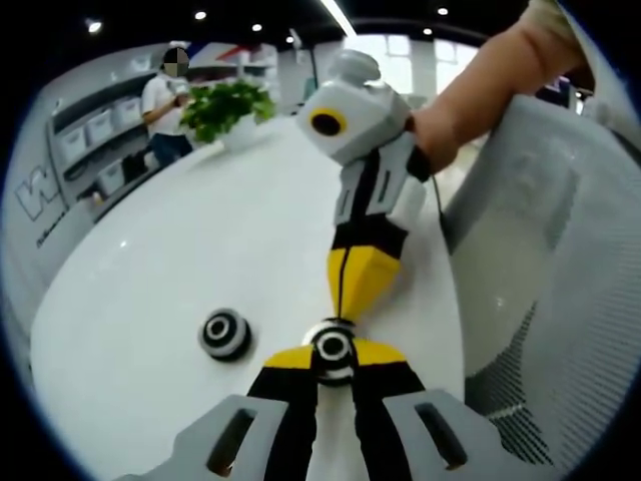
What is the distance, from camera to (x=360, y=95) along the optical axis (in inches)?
4.42

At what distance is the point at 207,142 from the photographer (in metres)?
0.626

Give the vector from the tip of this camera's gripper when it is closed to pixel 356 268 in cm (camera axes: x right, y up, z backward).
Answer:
(1.3, 4.6, -1.2)

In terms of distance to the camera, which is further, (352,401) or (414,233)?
(414,233)

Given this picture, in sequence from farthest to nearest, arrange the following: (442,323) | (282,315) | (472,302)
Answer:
(472,302) → (282,315) → (442,323)

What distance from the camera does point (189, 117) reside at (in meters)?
0.533

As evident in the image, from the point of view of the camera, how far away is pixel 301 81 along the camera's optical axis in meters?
3.506

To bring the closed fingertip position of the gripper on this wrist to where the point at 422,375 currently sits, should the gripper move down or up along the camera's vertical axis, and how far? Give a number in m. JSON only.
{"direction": "down", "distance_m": 0.028}

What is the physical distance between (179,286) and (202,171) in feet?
1.635

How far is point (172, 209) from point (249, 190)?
0.647 ft

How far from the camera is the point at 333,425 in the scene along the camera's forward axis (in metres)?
0.097

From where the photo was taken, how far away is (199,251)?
9.61 inches

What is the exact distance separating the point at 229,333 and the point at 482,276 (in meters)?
1.385

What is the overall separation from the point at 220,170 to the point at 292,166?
24.3cm

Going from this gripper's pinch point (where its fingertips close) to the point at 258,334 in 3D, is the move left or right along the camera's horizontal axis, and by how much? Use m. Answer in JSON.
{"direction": "left", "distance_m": 0.059}

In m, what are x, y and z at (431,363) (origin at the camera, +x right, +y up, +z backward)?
(0.071, -0.081, -0.120)

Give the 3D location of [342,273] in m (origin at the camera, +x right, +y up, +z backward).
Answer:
(0.009, -0.018, -0.140)

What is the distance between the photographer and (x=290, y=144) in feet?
1.952

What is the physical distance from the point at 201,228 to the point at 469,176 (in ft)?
1.222

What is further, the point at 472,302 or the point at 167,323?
the point at 472,302

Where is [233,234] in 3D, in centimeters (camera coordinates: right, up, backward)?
(-12.4, 1.5, -26.0)

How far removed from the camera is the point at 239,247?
0.786 feet

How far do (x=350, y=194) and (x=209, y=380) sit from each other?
187 millimetres

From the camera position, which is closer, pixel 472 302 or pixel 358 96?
pixel 358 96

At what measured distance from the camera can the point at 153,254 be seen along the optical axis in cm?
25.4

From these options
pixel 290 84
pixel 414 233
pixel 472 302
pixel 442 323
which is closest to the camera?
pixel 442 323

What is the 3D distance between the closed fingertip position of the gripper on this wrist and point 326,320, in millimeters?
27
